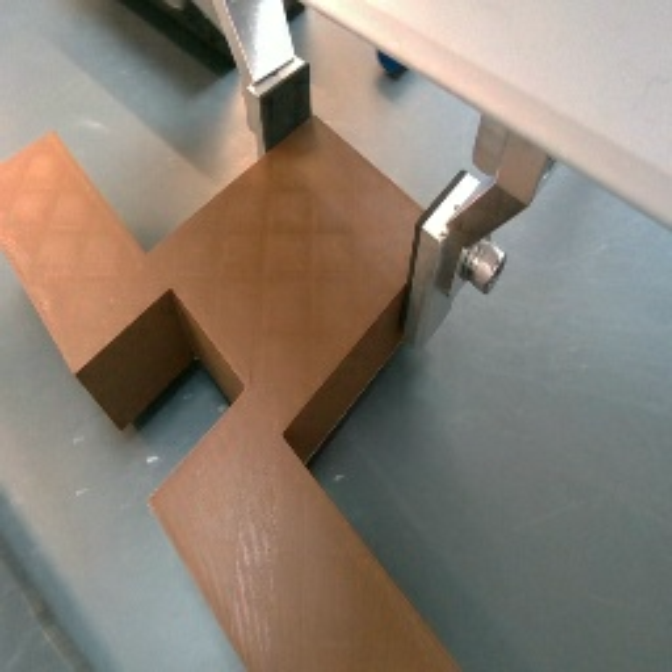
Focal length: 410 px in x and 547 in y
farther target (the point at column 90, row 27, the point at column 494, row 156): point at column 90, row 27
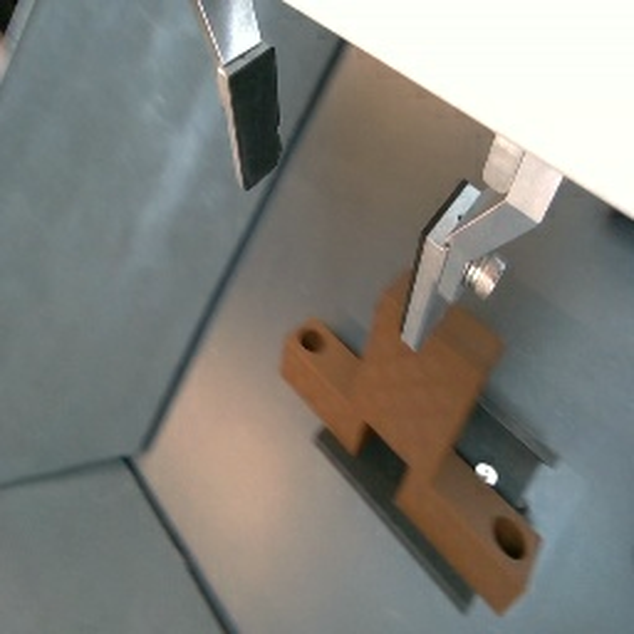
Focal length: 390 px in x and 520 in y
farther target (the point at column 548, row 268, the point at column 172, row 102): point at column 172, row 102
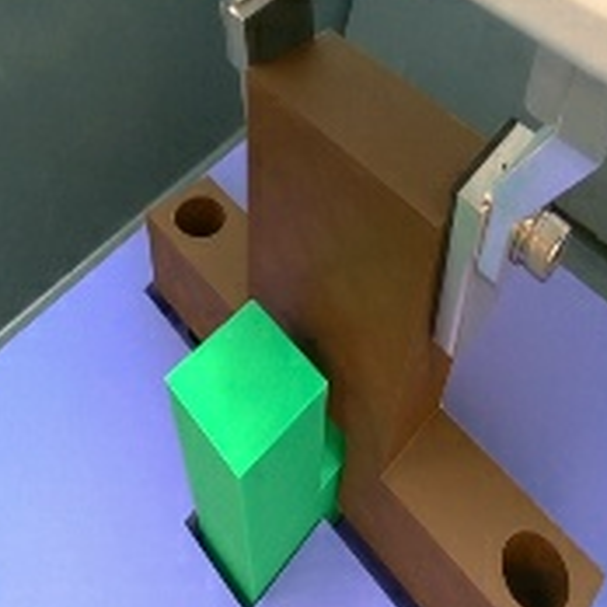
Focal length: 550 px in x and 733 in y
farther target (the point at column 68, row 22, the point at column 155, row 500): point at column 68, row 22
